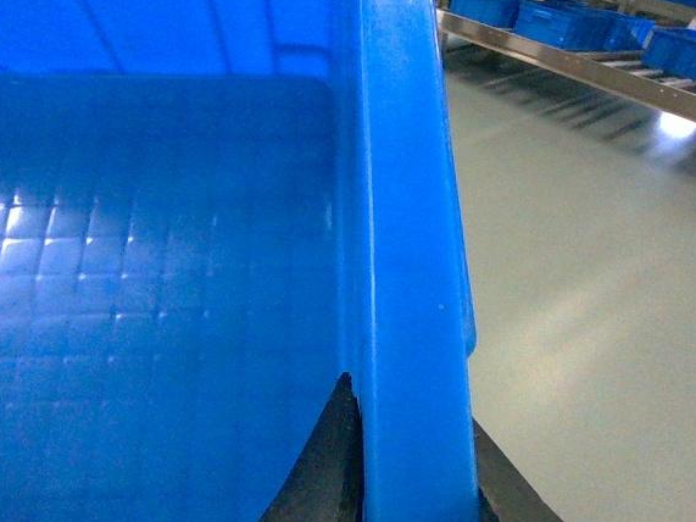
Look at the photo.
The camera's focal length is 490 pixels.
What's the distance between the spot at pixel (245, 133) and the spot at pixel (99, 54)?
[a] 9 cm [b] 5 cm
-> [a]
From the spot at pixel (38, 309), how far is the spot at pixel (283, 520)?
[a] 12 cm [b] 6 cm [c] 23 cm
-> [c]
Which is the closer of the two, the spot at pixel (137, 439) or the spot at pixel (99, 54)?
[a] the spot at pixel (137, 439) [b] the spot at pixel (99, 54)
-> [a]
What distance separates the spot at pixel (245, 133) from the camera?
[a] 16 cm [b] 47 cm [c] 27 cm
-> [c]
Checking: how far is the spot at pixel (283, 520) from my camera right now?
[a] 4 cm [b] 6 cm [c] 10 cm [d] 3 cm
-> [b]
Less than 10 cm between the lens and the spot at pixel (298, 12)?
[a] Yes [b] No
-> [b]
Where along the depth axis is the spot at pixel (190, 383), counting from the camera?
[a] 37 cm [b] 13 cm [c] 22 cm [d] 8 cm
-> [c]
